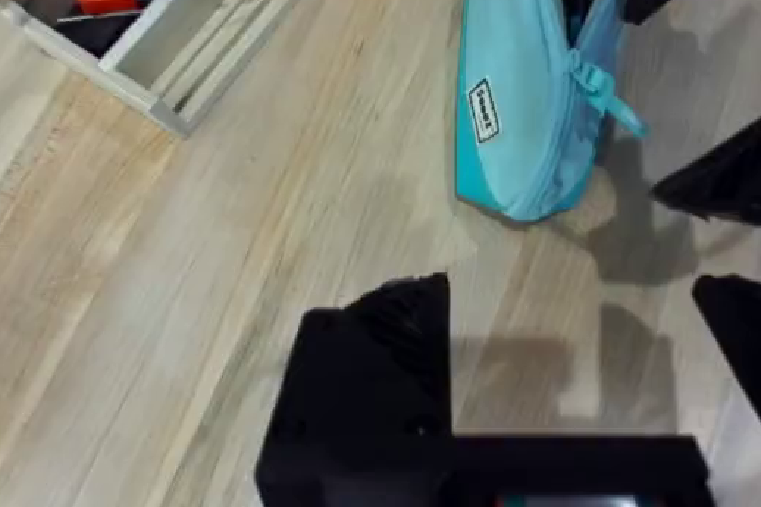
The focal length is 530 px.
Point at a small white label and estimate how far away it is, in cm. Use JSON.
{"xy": [481, 94], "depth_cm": 30.0}
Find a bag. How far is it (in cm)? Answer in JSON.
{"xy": [536, 100], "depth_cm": 26.1}
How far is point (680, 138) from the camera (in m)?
0.34
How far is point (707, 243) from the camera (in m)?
0.33
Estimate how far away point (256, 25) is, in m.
0.35
